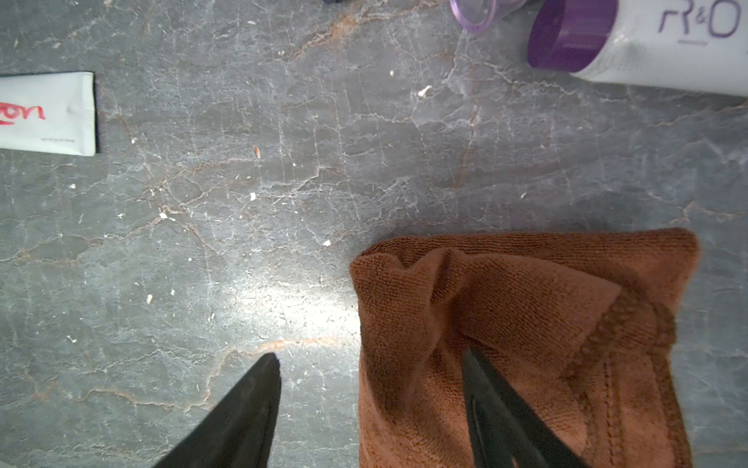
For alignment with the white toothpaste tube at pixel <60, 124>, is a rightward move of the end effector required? no
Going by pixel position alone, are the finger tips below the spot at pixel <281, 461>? No.
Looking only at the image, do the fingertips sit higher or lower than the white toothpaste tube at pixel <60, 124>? The fingertips are lower in the image.
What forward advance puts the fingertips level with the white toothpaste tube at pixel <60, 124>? The along-axis distance from the fingertips to the white toothpaste tube at pixel <60, 124> works out to 114 mm.
